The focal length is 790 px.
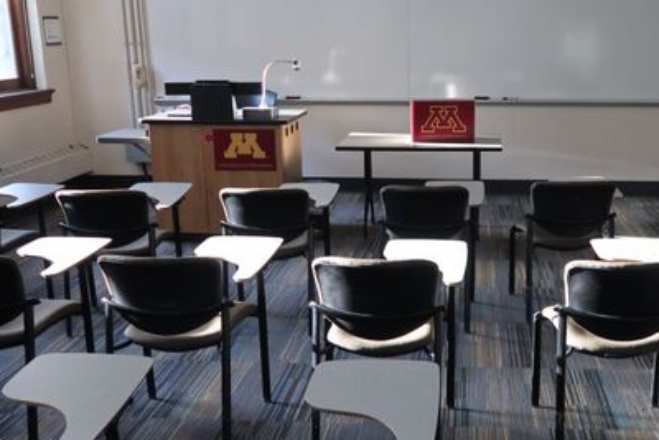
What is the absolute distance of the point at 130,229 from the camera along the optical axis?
413cm

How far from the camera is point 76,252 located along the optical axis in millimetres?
3232

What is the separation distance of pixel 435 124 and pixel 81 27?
3.89 meters

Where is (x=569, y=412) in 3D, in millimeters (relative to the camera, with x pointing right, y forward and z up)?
(1006, 3297, -809)

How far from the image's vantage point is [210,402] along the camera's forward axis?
3459mm

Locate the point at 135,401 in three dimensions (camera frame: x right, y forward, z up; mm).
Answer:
(-849, 3483, -795)

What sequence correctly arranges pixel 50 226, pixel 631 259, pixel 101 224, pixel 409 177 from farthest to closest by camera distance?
pixel 409 177, pixel 50 226, pixel 101 224, pixel 631 259

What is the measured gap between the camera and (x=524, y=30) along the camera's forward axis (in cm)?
718

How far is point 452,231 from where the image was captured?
417cm

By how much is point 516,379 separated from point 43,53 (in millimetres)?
5620

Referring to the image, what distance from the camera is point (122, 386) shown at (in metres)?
1.99

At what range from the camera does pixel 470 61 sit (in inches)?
288

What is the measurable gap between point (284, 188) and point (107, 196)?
0.89 metres

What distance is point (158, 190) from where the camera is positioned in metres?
4.35

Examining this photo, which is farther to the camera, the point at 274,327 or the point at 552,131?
the point at 552,131

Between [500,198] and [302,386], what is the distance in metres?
4.30

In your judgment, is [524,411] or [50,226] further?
[50,226]

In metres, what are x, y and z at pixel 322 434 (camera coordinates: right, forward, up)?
(-0.03, 3.15, -0.85)

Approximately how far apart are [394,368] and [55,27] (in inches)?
257

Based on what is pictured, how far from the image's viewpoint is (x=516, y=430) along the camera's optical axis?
3.14m

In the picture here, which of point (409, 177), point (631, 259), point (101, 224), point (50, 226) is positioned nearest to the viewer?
point (631, 259)

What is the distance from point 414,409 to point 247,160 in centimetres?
410

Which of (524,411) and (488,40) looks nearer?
(524,411)
